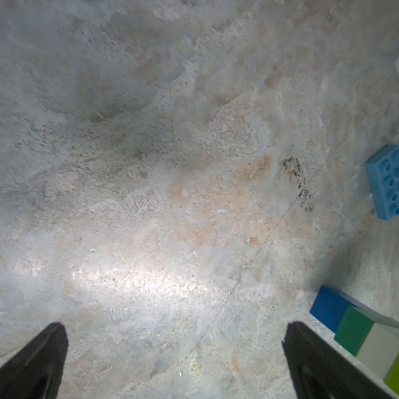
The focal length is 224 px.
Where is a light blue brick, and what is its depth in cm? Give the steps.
Location: (388, 183)
Endpoints: (381, 148), (398, 215)
Apparent span = √((398 − 381)² + (215 − 148)²) = 69 px
Physical span ≈ 6.7 cm
Depth = focal length × physical span ÷ apparent span = 224 × 6.7 ÷ 69 = 21.8 cm
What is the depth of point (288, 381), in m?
0.251
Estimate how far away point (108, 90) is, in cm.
14.5
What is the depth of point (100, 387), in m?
0.189
